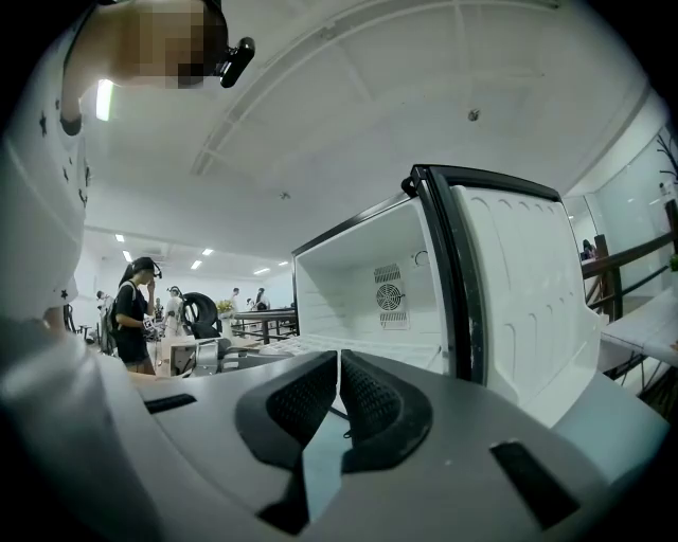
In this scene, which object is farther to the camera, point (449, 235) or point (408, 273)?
point (408, 273)

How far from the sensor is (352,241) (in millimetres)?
370

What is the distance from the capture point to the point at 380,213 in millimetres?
273

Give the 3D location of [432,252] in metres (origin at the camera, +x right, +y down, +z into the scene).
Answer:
(0.127, -0.026, 0.203)

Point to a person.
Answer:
[132,313]

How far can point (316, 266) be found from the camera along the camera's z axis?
0.51m

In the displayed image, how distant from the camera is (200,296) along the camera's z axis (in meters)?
0.59

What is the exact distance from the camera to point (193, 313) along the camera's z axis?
1.999 ft

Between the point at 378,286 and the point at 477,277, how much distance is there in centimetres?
34.9

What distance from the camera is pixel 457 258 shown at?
0.514 feet

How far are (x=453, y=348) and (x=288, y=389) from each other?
181 millimetres

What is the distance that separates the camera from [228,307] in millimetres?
1224

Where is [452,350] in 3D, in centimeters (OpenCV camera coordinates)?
(13.1, 9.3, 15.4)

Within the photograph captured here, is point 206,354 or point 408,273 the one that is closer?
point 206,354

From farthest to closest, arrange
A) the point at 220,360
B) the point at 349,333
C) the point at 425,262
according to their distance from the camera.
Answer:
the point at 349,333
the point at 425,262
the point at 220,360

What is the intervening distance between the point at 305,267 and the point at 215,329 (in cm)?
46.5

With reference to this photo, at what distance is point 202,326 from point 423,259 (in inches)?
34.40

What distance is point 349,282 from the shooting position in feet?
1.90
